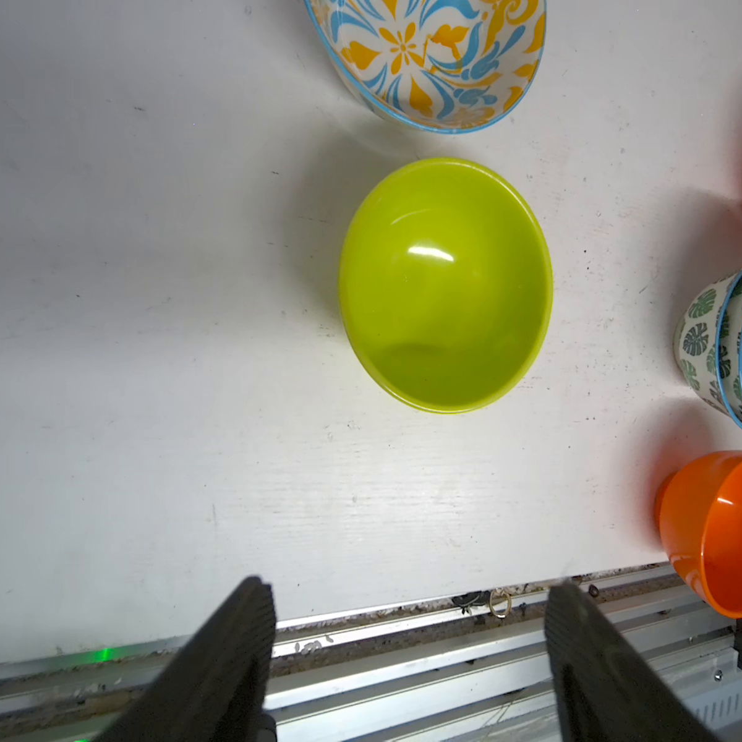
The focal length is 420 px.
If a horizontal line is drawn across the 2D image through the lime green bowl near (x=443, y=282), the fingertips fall below it.
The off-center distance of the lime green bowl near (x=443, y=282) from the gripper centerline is 16mm to the right.
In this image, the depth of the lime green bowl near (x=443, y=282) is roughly 240mm.
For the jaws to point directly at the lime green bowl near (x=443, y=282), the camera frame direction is up.
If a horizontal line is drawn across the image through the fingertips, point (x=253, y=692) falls below it.
